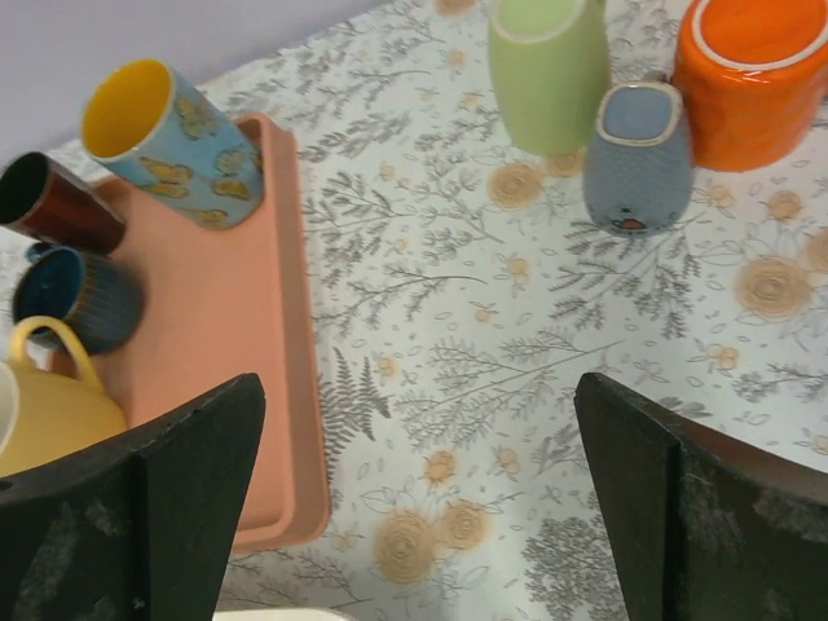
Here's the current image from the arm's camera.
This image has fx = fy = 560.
What's the sideways correction so the jaws line up with the small blue-grey mug near (87, 283)?
252mm to the left.
What's the sideways correction so the jaws line up with the pale green mug near (547, 35)?
74mm to the right.
What's the sideways correction so the jaws line up with the orange mug near (761, 45)?
183mm to the right.
What's the sideways correction so the jaws line up with the pink tray near (228, 326)?
153mm to the left.
